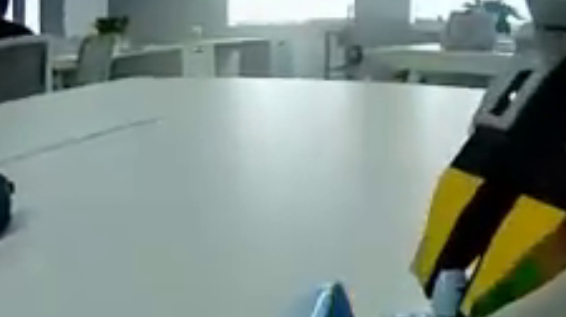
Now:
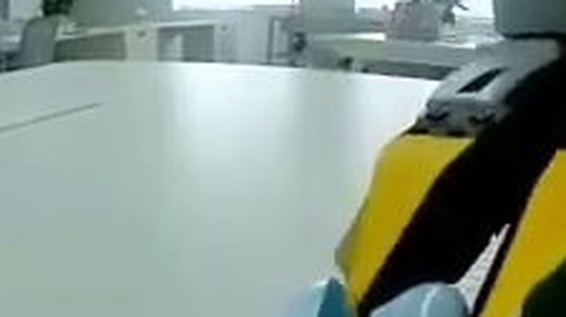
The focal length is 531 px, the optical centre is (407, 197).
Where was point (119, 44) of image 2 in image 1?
[176, 60]
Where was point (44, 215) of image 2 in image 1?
[102, 225]
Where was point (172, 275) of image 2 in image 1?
[225, 281]
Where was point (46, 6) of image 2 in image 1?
[100, 24]
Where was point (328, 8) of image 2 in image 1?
[383, 21]
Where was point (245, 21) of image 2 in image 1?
[300, 36]
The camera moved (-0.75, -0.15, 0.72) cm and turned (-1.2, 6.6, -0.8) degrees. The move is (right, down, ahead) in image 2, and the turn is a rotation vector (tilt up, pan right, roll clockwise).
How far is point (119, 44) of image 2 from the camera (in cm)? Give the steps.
Match in image 1: (176, 60)
Lens distortion: too large to triangulate
Estimated depth ≈ 344.3 cm
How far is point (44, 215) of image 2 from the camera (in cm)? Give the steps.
Match in image 1: (102, 225)
Lens distortion: too large to triangulate
Estimated depth ≈ 24.3 cm
